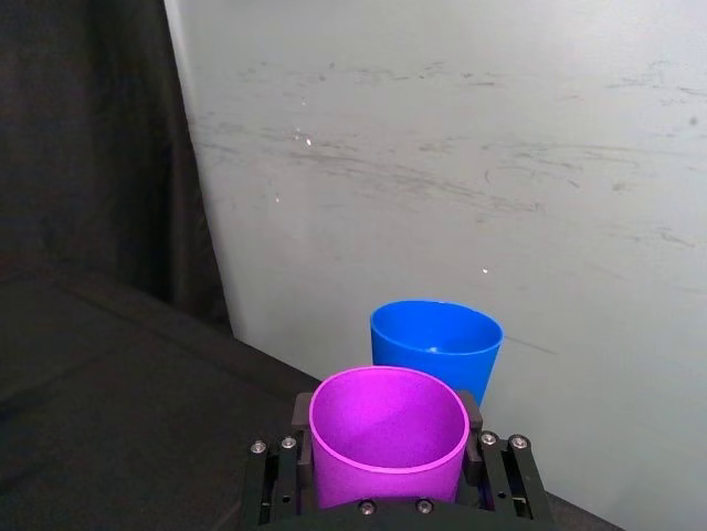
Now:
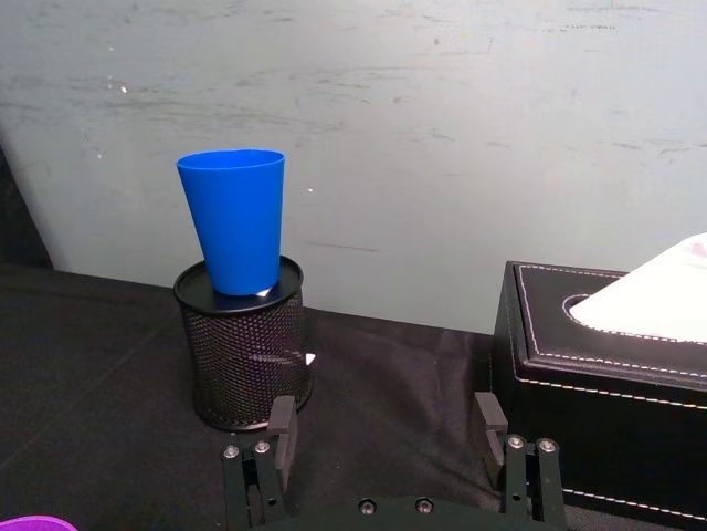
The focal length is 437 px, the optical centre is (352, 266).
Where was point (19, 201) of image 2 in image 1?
[207, 232]
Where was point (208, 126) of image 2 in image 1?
[383, 187]
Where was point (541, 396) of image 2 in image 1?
out of view
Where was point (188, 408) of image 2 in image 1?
out of view
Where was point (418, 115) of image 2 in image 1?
[645, 209]
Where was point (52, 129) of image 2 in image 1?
[242, 171]
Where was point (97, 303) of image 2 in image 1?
[249, 387]
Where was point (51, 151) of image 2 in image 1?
[239, 189]
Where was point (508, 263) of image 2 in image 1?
out of view
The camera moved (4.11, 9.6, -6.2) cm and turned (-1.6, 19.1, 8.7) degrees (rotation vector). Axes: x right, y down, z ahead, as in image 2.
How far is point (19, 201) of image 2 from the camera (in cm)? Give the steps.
Match in image 1: (207, 232)
Lens distortion: small
Corrected for the turn = (207, 232) rotated by (1.6, -19.1, -8.7) degrees = (12, 251)
Parallax in y = 251 - 201 = 50 px
Pixels from centre = 251 - 266 = -15 px
Depth = (focal length · move down - pixels from centre · move ahead) / parallax = (437 · 9.6 - (-15) · (-6.2)) / 50 = (4195.2 - 93) / 50 = 4102.2 / 50 = 82.0 cm
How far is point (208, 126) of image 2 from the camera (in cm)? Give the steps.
Match in image 1: (383, 187)
Lens distortion: small
Corrected for the turn = (383, 187) rotated by (1.6, -19.1, -8.7) degrees = (221, 179)
Parallax in y = 179 - 126 = 53 px
Pixels from centre = 179 - 266 = -87 px
Depth = (focal length · move down - pixels from centre · move ahead) / parallax = (437 · 9.6 - (-87) · (-6.2)) / 53 = (4195.2 - 539.4) / 53 = 3655.8 / 53 = 69.0 cm
